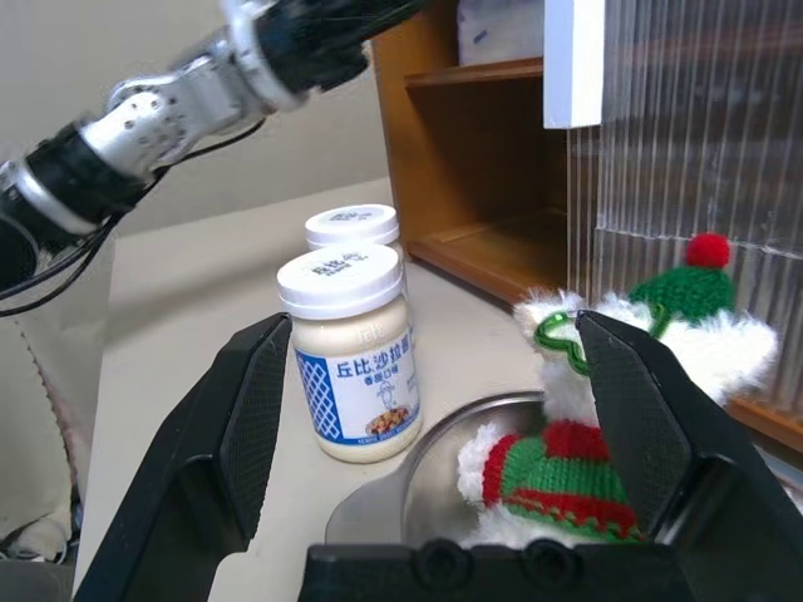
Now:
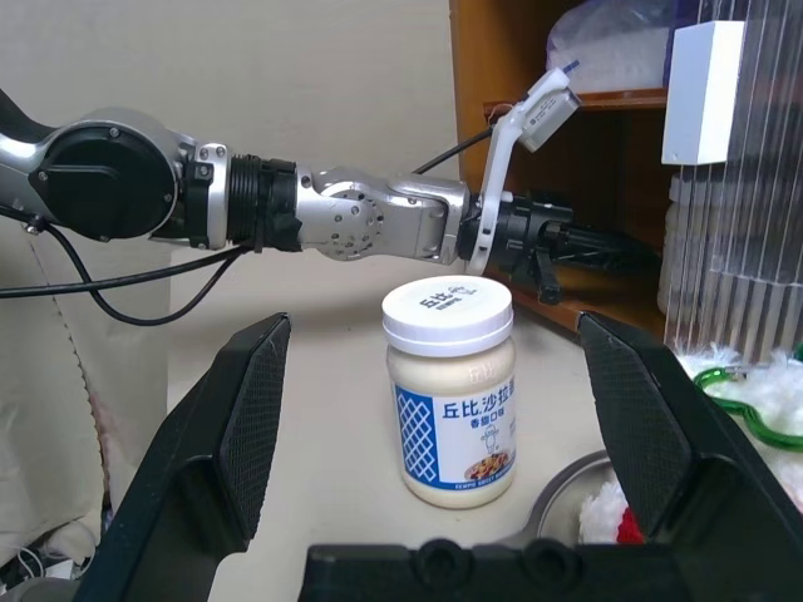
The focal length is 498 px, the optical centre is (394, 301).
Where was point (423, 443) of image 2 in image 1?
[324, 402]
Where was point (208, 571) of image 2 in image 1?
on the gripper
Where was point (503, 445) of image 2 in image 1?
[401, 400]
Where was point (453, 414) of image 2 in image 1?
[347, 373]
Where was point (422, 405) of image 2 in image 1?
[318, 367]
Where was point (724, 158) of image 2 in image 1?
[599, 121]
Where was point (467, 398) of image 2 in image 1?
[358, 357]
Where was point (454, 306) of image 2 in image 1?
[344, 271]
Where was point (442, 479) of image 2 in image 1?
[345, 436]
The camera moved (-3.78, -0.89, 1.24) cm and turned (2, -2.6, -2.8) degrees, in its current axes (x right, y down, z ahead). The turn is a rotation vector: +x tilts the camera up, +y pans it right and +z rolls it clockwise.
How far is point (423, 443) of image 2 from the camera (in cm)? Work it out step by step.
Match in image 1: (324, 402)
Lens distortion: small
Corrected for the turn = (324, 402) rotated by (-2, 2.6, 2.8) degrees = (341, 417)
Shift in x = 341 − 423 = -82 px
Pixels from centre = 341 − 394 = -53 px
Depth = (focal length × move right − pixels from centre × move ahead) ÷ shift = (498 × (-3.78) − (-53) × 1.24) ÷ (-82) = (-1882.44 − (-65.72)) ÷ (-82) = -1816.72 ÷ (-82) = 22.2 cm
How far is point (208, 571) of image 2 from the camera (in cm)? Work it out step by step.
Match in image 1: it moves with the camera, so can't triangulate
Depth ≈ 7.2 cm
